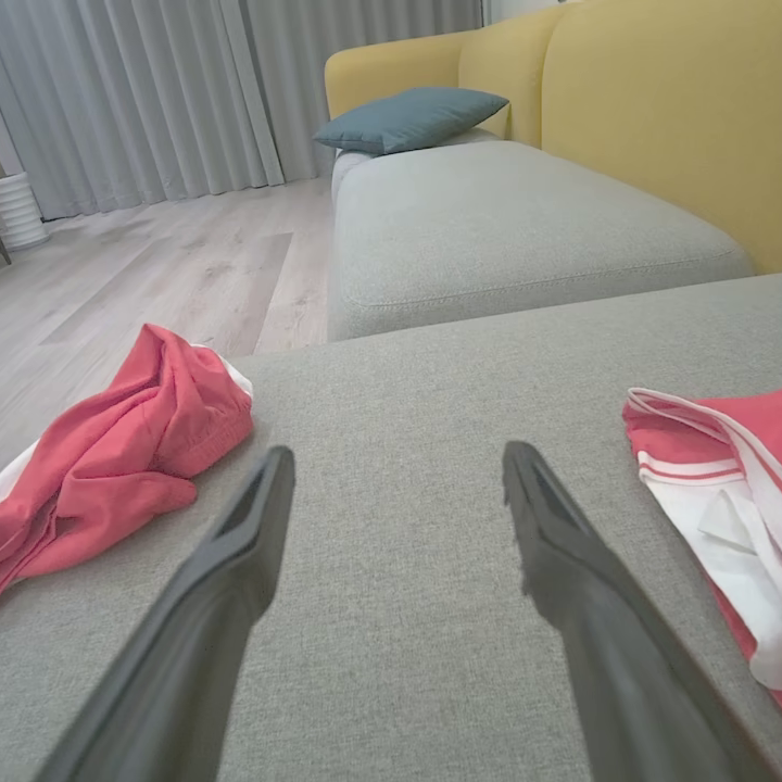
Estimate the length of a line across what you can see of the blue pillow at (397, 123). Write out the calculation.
True size ~ 61.7 cm
Endpoints: (320, 143), (501, 97)
Size in the image = sqrt((501 - 320)**2 + (143 - 97)**2) = 187 px
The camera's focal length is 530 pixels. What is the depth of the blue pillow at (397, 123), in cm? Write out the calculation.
Depth = focal length * true size / size in the image = 530 * 61.7 / 187 = 174.9 cm
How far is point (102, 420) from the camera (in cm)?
32.4
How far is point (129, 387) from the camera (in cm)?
34.9
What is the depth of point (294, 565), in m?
0.272
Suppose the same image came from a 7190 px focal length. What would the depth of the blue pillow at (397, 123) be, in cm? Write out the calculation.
Depth = focal length * true size / size in the image = 7190 * 61.7 / 187 = 2372.3 cm
